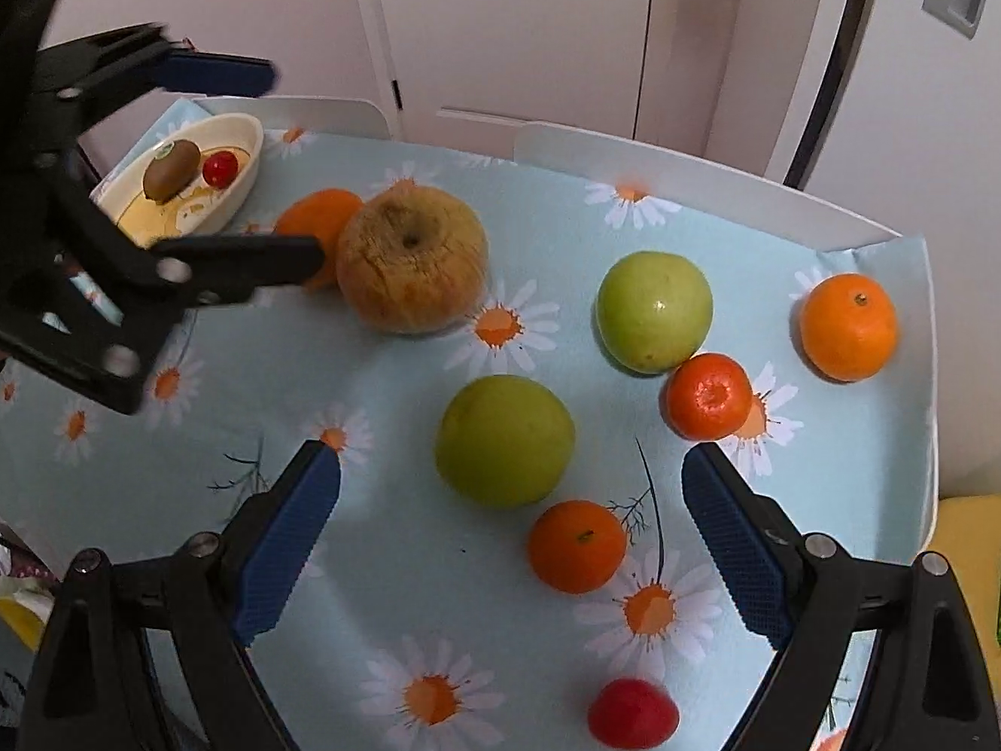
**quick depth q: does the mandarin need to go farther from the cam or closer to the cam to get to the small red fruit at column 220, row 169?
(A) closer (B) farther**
B

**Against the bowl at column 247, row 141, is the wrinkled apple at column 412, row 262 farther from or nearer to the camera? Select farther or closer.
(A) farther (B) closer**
B

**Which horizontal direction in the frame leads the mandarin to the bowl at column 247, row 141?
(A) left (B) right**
A

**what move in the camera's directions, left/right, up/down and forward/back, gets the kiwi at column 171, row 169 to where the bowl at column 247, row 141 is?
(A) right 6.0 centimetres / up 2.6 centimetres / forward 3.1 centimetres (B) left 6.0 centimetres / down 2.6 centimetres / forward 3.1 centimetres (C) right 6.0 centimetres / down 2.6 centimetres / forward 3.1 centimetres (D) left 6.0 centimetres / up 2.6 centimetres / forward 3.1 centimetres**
A

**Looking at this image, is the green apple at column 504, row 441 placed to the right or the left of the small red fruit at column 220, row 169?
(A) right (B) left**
A

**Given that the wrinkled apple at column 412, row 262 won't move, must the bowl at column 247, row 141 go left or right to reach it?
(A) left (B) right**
B

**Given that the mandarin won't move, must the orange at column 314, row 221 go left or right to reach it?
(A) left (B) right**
B

